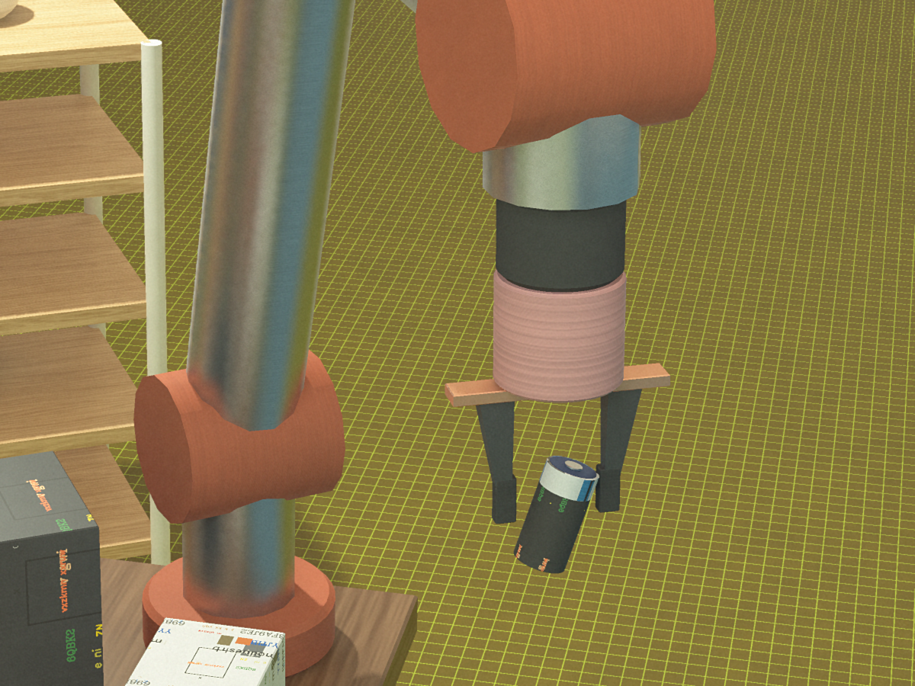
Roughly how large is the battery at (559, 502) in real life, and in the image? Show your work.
Actual span ≈ 5.4 cm
Opposite edges: (536, 568), (575, 460)
Span in the image = √((575 − 536)² + (568 − 460)²) = 115 px
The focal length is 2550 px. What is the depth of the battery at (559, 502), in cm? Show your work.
Distance = focal length × actual span / span in the image = 2550 × 5.4 / 115 = 119.7 cm
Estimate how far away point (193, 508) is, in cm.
150.6
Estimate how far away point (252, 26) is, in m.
1.352
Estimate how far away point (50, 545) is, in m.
1.411
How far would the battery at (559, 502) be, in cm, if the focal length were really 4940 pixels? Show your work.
Distance = focal length × actual span / span in the image = 4940 × 5.4 / 115 = 232.0 cm
